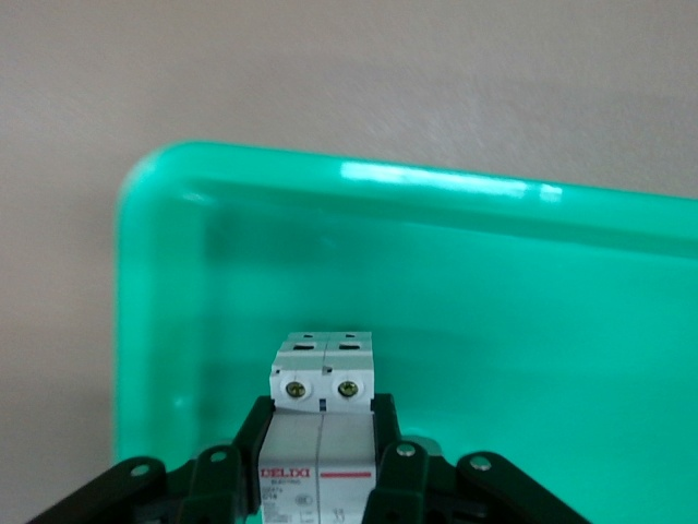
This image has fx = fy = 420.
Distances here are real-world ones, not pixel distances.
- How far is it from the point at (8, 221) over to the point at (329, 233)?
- In the real scene, the point at (8, 221) and the point at (329, 233) are separated by 160 millimetres, point to point.
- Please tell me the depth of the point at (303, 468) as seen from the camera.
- Looking through the camera, the point at (303, 468) is about 124 millimetres away.
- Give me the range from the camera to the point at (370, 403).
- In camera coordinates, the point at (370, 403) has a depth of 144 millimetres.
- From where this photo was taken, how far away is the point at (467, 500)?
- The distance from the camera to the point at (467, 500) comes out to 103 millimetres.
